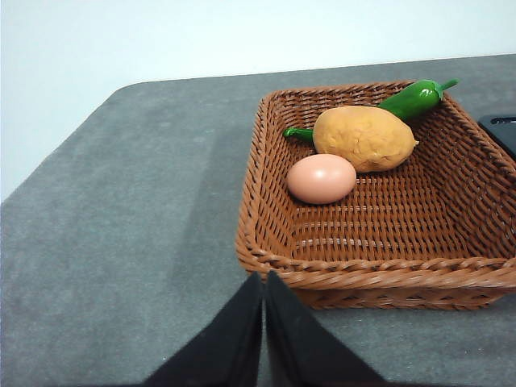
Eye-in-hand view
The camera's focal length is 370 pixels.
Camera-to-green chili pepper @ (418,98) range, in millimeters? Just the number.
363
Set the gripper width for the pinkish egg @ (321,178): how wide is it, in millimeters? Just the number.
58
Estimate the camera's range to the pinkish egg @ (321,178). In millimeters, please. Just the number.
302
